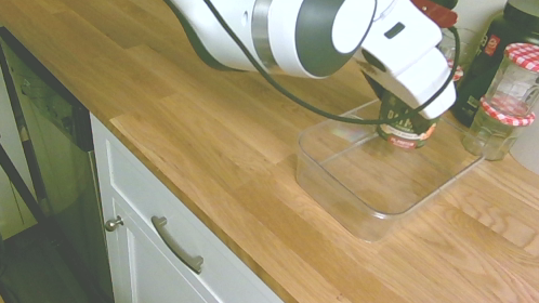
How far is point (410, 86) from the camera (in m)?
0.423
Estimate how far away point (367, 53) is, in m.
0.431
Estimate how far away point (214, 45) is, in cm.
41.7
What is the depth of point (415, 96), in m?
0.432
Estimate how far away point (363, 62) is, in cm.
52.9
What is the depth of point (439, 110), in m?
0.447
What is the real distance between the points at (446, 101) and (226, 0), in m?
0.251
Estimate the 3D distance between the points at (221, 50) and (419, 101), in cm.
20.9
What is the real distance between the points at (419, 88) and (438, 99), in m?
0.031
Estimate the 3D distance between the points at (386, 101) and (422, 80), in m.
0.192
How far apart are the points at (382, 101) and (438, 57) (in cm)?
19.4
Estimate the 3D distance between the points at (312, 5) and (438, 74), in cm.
17.3
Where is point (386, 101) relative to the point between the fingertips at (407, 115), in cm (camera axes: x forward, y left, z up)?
1.6, 2.3, 2.0
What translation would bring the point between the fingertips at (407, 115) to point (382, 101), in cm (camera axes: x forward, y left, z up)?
1.6, 2.9, 2.0
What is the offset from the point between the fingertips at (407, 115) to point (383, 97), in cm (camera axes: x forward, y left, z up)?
1.0, 3.0, 2.5
